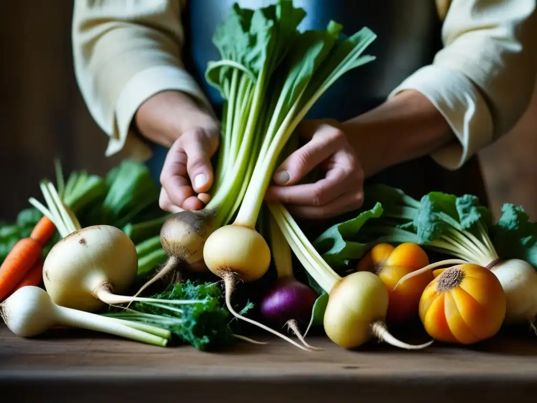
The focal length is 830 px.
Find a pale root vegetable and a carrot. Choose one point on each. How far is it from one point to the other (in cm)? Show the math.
Pale root vegetable: at (273, 117), depth: about 109.3 cm
Carrot: at (31, 276), depth: about 110.6 cm
Difference across the image: about 38.6 cm
Depth difference = 110.6 - 109.3 = 1.3 cm
Distance = sqrt(difference across the image^2 + depth difference^2) = sqrt(38.6^2 + 1.3^2) = 38.6 cm
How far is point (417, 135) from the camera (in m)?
1.23
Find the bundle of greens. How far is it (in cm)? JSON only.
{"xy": [188, 316], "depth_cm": 87.0}
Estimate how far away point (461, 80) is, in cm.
122.5
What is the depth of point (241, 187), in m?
1.06
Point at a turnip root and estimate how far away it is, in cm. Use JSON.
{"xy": [89, 262], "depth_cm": 94.8}
